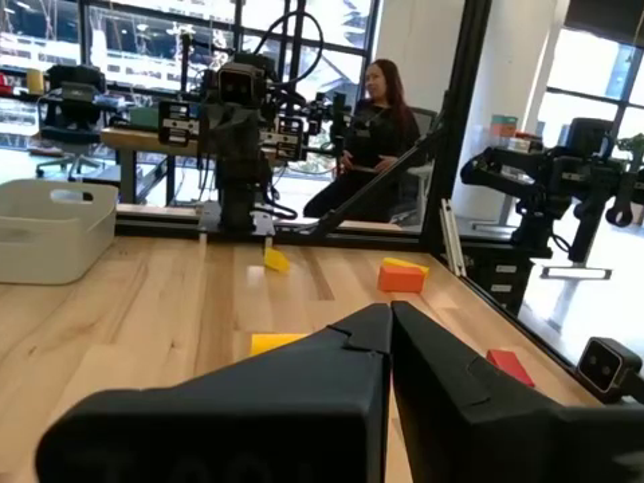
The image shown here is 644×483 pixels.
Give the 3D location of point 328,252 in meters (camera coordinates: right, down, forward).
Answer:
(0.012, 0.020, 0.764)

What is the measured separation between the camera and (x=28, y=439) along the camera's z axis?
310 millimetres

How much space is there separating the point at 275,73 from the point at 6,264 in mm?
412

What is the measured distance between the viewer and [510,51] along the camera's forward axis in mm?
3872

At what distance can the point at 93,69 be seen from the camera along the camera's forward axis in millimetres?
3412

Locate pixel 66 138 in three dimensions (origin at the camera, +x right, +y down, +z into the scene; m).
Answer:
(-1.959, -0.788, 3.444)

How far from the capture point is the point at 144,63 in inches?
144.60

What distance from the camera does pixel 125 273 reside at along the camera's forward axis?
58.4cm

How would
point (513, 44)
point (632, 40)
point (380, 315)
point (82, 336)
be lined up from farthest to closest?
point (632, 40) → point (513, 44) → point (82, 336) → point (380, 315)

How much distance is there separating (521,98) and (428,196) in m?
3.751

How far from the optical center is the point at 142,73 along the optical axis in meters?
3.682

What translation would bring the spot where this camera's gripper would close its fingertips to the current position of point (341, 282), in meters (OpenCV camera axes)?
(0.013, 0.041, 0.536)

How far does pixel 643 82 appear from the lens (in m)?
4.546

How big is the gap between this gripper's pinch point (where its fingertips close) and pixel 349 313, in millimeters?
448

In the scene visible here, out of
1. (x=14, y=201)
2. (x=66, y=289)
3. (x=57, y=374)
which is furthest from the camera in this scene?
(x=14, y=201)

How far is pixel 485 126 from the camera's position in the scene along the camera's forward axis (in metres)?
3.952

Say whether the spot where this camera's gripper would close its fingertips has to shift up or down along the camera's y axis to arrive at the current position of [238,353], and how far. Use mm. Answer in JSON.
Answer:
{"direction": "down", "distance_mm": 92}

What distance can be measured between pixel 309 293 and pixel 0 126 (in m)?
4.183

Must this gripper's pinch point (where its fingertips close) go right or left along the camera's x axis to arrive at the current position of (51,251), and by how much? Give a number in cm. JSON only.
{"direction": "left", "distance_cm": 32.4}

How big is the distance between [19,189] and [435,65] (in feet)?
13.391

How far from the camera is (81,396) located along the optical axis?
35.5 centimetres

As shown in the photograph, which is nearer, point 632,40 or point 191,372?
point 191,372

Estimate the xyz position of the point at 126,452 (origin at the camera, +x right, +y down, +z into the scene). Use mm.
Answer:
(-16, 17, 36)

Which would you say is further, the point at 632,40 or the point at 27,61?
the point at 632,40

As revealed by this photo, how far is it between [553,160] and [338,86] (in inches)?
139.23

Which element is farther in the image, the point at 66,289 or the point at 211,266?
the point at 211,266

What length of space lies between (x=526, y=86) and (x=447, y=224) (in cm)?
380.7
